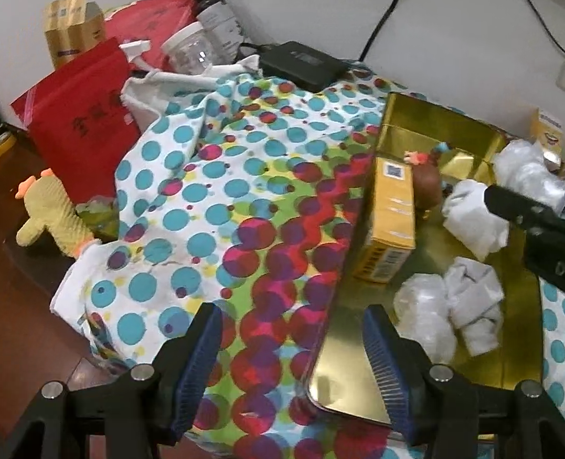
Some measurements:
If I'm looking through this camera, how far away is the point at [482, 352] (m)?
0.175 metres
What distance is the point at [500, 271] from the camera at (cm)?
24.6 centimetres
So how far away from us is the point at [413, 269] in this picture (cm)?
24.4 centimetres
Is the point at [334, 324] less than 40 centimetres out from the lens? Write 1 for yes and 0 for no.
1
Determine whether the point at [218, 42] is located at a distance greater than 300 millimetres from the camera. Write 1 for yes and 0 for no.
1
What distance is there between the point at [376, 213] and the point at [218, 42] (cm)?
38.6 centimetres
